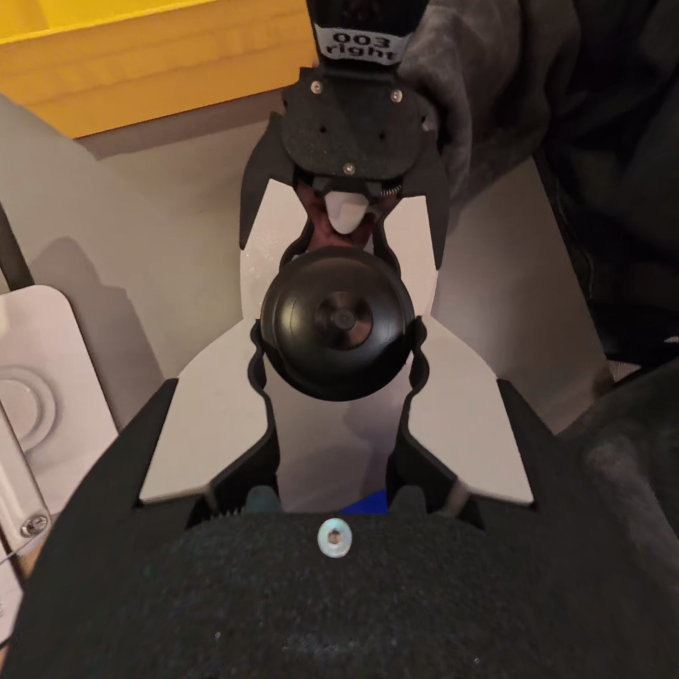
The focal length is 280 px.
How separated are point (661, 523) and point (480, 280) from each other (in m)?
0.250

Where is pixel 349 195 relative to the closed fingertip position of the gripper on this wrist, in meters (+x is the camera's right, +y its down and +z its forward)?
(0.008, -0.076, 0.026)

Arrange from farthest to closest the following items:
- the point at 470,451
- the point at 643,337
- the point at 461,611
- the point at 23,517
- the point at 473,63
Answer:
the point at 643,337, the point at 473,63, the point at 23,517, the point at 470,451, the point at 461,611

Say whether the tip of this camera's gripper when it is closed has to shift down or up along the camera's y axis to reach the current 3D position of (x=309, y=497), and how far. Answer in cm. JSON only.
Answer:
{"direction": "down", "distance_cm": 18.7}

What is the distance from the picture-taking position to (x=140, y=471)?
63 millimetres

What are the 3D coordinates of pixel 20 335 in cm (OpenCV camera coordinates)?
(-32.5, -0.4, 29.0)

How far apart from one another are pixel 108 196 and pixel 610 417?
53.6cm

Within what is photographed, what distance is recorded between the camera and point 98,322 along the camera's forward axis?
30.1cm

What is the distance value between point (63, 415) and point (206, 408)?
0.332m

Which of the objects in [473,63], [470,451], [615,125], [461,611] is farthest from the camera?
[615,125]

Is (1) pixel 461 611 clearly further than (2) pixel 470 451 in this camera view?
No

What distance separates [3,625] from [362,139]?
330 mm

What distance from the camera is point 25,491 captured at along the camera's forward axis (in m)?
0.172

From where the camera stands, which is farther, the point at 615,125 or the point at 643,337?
the point at 643,337

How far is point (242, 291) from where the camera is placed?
158mm

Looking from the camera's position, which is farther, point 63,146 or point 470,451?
point 63,146

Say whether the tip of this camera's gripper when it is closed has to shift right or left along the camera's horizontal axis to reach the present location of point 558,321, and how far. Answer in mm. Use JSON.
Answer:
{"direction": "right", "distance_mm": 269}

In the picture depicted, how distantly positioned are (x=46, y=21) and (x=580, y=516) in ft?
1.844

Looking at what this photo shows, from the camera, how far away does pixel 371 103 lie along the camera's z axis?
145mm

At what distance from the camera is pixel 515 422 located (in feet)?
0.245

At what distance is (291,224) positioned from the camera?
6.02 inches

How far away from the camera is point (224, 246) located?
0.313m

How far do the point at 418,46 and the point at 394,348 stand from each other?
22.4 cm

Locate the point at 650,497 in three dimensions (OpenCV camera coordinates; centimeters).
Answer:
(22.4, 11.3, 20.5)

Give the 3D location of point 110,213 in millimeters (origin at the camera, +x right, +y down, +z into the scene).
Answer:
(-244, -134, 303)

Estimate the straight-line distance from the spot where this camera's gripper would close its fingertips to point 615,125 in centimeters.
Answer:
38.9

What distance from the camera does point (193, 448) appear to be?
2.68 inches
